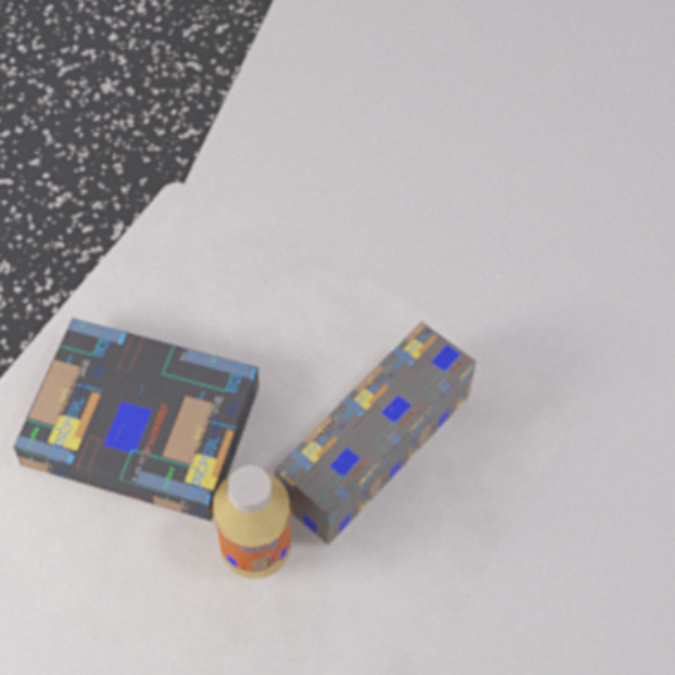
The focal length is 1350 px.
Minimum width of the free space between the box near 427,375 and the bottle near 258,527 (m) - 0.01 m
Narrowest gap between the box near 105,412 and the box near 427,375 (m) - 0.04 m
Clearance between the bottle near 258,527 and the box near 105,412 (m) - 0.01 m
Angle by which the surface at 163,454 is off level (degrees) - 0°
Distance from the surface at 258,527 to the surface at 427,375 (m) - 0.19 m
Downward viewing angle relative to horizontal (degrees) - 60°
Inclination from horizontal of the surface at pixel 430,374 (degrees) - 0°
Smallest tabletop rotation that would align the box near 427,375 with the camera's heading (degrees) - 40°
